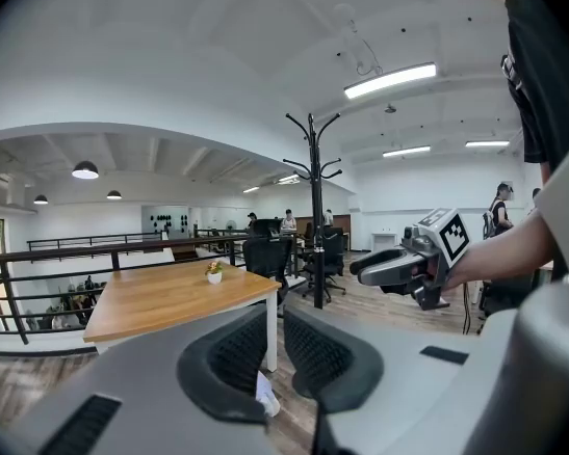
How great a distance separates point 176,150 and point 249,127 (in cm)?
357.3

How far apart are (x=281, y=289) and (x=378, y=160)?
17.355 feet

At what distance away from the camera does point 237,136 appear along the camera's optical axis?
1875mm

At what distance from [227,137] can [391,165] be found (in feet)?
16.68

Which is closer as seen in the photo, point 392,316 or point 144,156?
point 392,316

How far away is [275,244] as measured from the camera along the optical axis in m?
1.38

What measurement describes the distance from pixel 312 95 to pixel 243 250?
3.21 meters

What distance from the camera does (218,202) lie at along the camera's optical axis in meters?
6.33

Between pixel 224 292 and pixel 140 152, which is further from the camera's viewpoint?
pixel 140 152

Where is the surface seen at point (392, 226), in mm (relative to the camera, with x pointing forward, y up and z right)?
(4588, 31, 3525)

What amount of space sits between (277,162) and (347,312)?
2.46 meters

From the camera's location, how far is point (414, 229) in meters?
0.23

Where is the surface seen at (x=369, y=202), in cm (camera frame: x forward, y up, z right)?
(501.4, 87.8, 292.1)

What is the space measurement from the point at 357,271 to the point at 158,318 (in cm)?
72.5

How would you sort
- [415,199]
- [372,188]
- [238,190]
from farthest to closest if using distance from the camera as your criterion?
1. [238,190]
2. [372,188]
3. [415,199]

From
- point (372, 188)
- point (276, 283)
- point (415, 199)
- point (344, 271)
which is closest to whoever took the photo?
point (276, 283)

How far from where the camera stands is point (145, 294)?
62.7 centimetres

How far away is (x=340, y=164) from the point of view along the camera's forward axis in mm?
4328

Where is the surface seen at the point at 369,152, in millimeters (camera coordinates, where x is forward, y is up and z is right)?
(4234, 2297, 2608)

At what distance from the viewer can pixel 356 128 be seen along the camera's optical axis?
340.0 centimetres

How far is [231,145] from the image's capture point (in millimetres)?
1804

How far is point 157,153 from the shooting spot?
3.87m

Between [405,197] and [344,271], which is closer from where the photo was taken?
[344,271]
